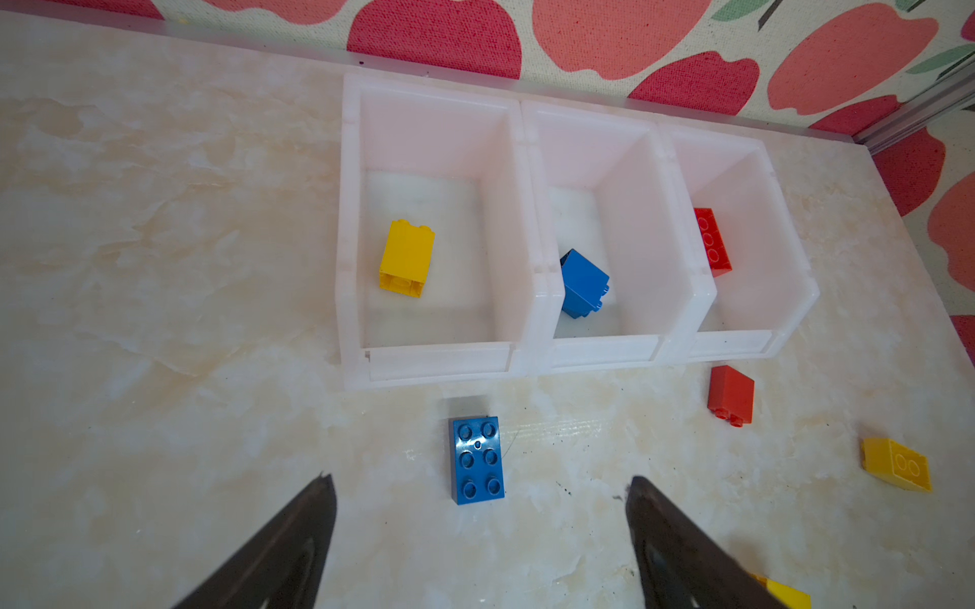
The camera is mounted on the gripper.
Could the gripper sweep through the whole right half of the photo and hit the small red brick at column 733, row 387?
yes
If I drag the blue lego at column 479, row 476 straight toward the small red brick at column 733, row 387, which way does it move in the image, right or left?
right
